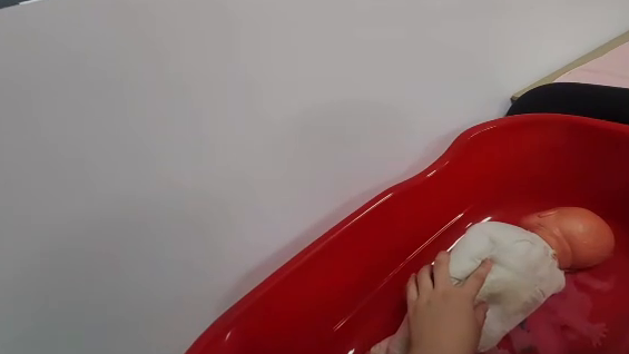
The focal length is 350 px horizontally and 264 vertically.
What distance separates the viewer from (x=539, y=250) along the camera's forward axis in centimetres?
48.5

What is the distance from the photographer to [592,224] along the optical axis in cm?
48.5

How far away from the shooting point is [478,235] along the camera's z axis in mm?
507

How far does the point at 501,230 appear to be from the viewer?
0.500 metres

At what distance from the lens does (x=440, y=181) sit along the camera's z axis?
619 mm

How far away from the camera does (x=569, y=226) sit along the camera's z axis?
48.5 centimetres

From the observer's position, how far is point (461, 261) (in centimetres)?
49.8

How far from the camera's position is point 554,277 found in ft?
1.610

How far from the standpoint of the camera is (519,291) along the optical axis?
19.27 inches
